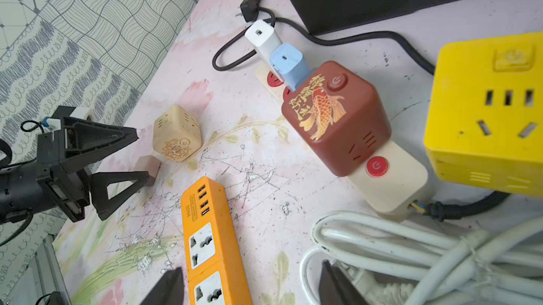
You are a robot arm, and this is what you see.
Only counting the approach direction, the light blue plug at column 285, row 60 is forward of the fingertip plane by 203 mm.
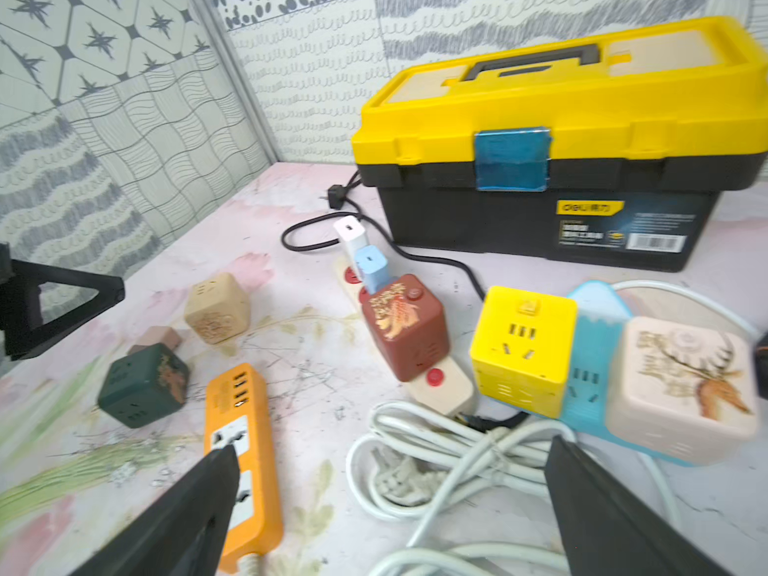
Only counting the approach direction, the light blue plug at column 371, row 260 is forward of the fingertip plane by 257 mm.
